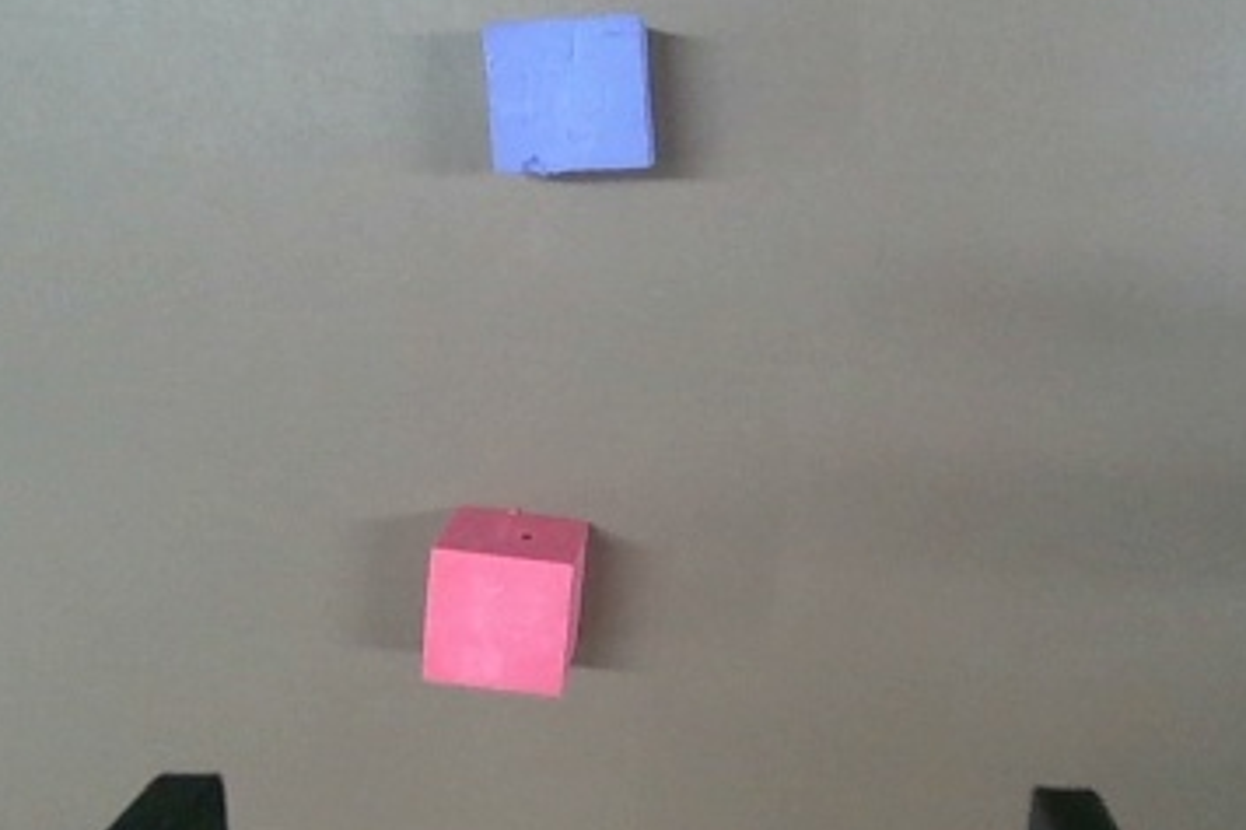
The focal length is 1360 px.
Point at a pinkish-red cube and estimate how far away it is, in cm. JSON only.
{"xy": [505, 565], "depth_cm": 56.3}
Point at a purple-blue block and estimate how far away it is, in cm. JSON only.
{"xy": [568, 82], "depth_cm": 53.0}
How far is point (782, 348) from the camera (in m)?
0.61
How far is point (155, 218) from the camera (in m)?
0.60
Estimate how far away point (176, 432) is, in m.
0.61
